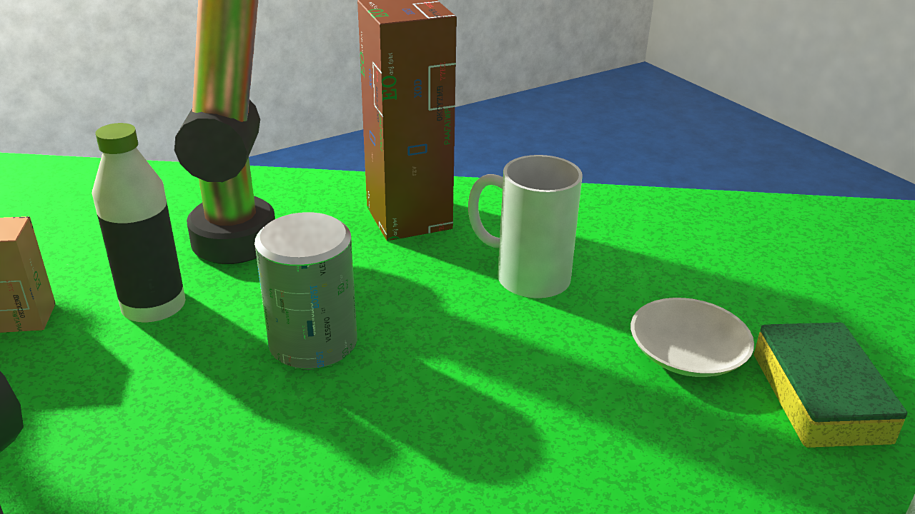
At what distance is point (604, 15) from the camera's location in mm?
3692

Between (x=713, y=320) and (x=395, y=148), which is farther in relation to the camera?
(x=395, y=148)

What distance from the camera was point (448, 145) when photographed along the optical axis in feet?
2.736

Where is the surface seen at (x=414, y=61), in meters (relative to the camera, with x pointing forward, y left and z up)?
(0.775, 0.039, 0.176)

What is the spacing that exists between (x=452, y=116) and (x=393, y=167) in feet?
0.245

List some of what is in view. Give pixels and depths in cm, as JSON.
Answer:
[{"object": "bottle", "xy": [136, 228], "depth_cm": 70.1}, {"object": "can", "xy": [307, 289], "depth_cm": 65.4}]

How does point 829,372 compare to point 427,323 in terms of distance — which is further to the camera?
point 427,323

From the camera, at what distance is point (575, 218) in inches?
30.11

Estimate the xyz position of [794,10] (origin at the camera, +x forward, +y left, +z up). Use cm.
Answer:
(321.9, -125.8, 92.2)

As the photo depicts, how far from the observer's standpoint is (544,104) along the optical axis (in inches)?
138.91

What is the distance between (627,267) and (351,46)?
2.454 metres

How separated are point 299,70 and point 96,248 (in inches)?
90.23

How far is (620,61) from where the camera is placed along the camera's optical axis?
12.719 feet

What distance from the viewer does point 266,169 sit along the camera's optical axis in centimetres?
99.2

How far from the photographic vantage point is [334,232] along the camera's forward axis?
2.206 ft

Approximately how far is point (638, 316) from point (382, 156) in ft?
0.923

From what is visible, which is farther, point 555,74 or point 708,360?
point 555,74

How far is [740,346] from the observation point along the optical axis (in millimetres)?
716
